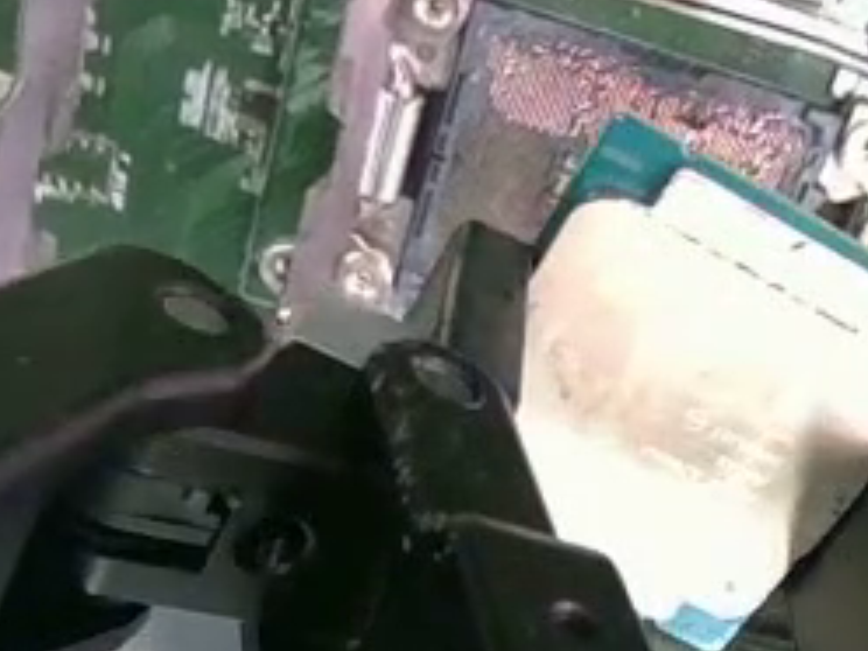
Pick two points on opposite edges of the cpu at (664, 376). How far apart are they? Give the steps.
Actual size: about 4.2 cm
Opposite edges: (527, 291), (854, 494)
Size in pixels = sqrt((854 - 527)^2 + (494 - 291)^2) = 385 px
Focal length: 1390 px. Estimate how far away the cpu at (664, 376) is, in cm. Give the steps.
Distance from the camera = focal length * actual size / size in pixels = 1390 * 4.2 / 385 = 15.2 cm
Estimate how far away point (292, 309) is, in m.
0.233
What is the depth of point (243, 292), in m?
0.234
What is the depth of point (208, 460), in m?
0.104
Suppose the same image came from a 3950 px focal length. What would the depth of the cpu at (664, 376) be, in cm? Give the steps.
Distance from the camera = focal length * actual size / size in pixels = 3950 * 4.2 / 385 = 43.1 cm
